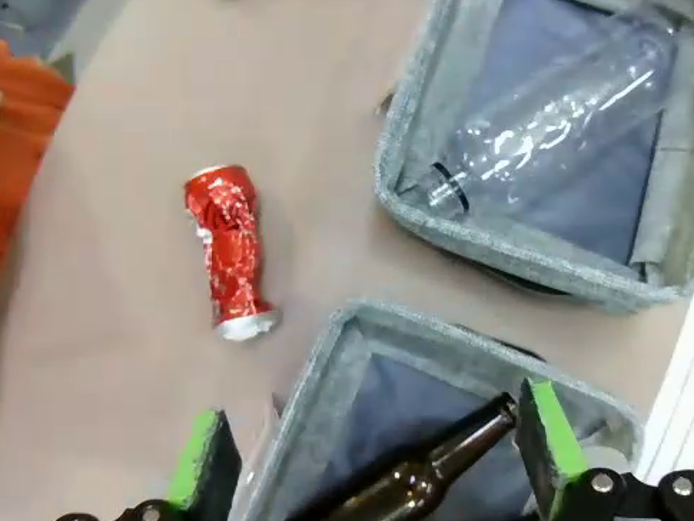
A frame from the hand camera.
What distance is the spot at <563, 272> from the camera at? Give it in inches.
11.5
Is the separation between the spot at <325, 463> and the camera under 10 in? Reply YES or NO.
NO
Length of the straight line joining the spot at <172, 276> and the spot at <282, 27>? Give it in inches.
9.5
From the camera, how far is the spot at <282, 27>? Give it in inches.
17.2
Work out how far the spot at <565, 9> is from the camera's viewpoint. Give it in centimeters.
40.3
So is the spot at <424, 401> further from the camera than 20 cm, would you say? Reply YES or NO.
YES
